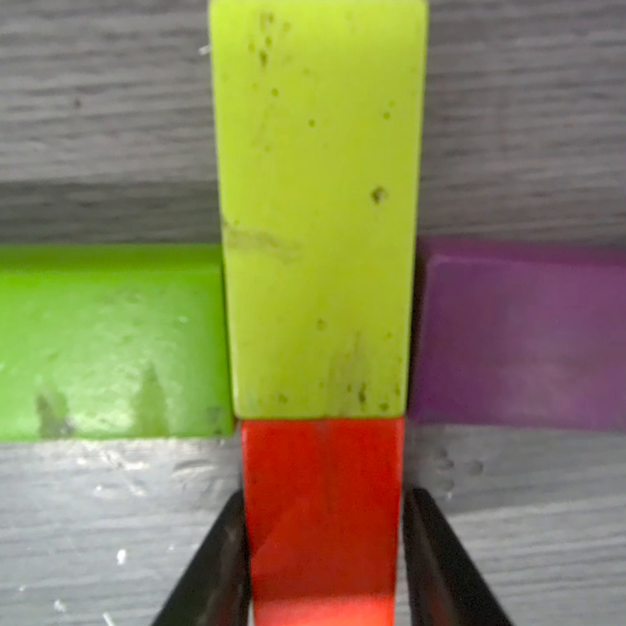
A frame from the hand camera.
> Tell me the distance from the viewpoint to the red block at (x=320, y=549). Give it in inches. Round it.
3 inches
> Am I, at my fingertips, closer than 1.2 inches to the lime block at (x=318, y=193)?
A) Yes
B) No
B) No
